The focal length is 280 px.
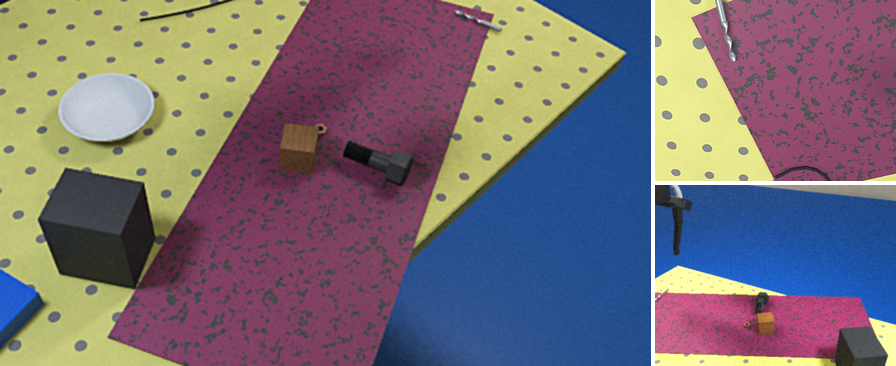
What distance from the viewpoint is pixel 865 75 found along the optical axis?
25.8cm

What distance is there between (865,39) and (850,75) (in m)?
0.034

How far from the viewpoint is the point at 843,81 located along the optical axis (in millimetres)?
261

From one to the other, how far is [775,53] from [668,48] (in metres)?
0.099

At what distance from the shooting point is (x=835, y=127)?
11.22 inches

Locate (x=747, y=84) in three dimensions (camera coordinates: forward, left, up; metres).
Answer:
(0.267, 0.027, 0.006)

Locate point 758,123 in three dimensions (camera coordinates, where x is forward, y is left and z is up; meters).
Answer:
(0.287, 0.018, -0.034)

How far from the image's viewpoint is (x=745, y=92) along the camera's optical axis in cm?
27.1

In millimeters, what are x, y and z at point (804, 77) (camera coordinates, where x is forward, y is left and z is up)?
(261, -27, 12)

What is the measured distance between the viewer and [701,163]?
1.048 feet

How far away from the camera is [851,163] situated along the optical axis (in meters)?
0.306

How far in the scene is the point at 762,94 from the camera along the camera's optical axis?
0.890ft

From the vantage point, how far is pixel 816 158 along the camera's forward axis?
1.001 feet

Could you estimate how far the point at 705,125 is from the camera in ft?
0.965
